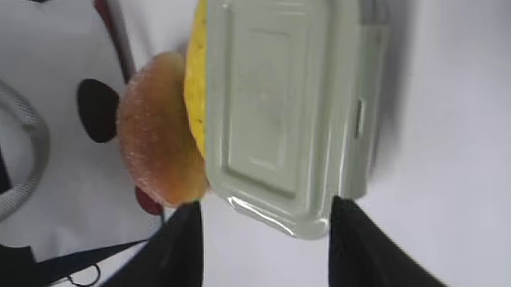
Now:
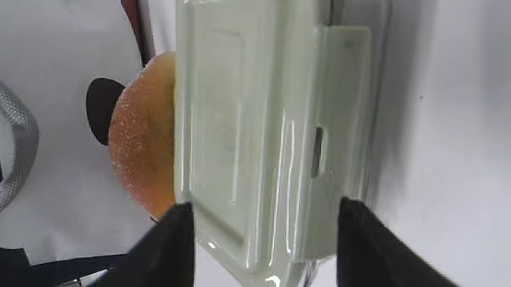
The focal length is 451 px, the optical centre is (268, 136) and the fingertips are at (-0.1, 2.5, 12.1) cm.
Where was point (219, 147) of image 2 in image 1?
[263, 123]
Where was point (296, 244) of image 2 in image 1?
[341, 189]
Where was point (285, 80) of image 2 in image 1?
[334, 66]
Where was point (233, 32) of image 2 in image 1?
[279, 32]
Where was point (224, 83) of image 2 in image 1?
[271, 72]
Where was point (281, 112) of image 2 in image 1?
[331, 90]
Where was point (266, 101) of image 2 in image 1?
[317, 83]
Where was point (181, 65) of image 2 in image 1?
[218, 59]
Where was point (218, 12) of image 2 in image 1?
[262, 16]
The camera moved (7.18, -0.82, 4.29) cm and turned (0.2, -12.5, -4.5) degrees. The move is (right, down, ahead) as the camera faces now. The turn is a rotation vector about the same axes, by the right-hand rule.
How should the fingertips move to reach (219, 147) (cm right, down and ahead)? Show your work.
In image 1: (263, 123)
Lens distortion: small
With the camera's turn undone = (263, 123) rotated by (-0.2, 12.5, 4.5) degrees = (364, 128)
Disparity in x = 364 − 219 = 145 px
Pixels from centre = 364 − 268 = 96 px
Depth = (focal length × move right − pixels from centre × move ahead) ÷ disparity = (451 × 7.18 − 96 × 4.29) ÷ 145 = (3238.18 − 411.84) ÷ 145 = 2826.34 ÷ 145 = 19.5 cm
Right of the camera = (x − centre x) × depth ÷ focal length = (219 − 268) × 19.5 ÷ 451 = -2.1 cm
Down from the camera = (y − centre y) × depth ÷ focal length = (147 − 136) × 19.5 ÷ 451 = 0.5 cm
Offset = (right, down, depth) − fingertips = (-2.1, 0.5, 19.5) − (-0.1, 2.5, 12.1) = (-2.0, -2.0, 7.4) cm
Between the fingers? no
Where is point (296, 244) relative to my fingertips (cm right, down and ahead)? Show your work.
In image 1: (341, 189)
Lens distortion: small
With the camera's turn undone = (341, 189) rotated by (-0.2, 12.5, 4.5) degrees = (442, 204)
Disparity in x = 442 − 296 = 146 px
Pixels from centre = 442 − 268 = 174 px
Depth = (focal length × move right − pixels from centre × move ahead) ÷ disparity = (451 × 7.18 − 174 × 4.29) ÷ 146 = (3238.18 − 746.46) ÷ 146 = 2491.72 ÷ 146 = 17.1 cm
Right of the camera = (x − centre x) × depth ÷ focal length = (296 − 268) × 17.1 ÷ 451 = 1.1 cm
Down from the camera = (y − centre y) × depth ÷ focal length = (244 − 136) × 17.1 ÷ 451 = 4.1 cm
Offset = (right, down, depth) − fingertips = (1.1, 4.1, 17.1) − (-0.1, 2.5, 12.1) = (1.2, 1.6, 5.0) cm
Between the fingers? no
